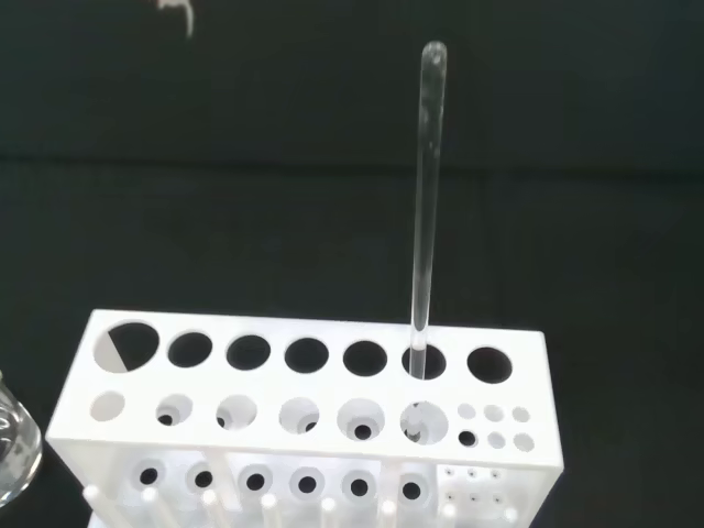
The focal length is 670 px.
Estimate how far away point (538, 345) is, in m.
0.33
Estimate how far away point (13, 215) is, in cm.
50.4
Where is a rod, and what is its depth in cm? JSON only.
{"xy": [424, 197], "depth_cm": 26.3}
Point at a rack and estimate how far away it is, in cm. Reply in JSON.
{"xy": [307, 440], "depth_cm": 29.7}
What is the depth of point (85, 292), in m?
0.46
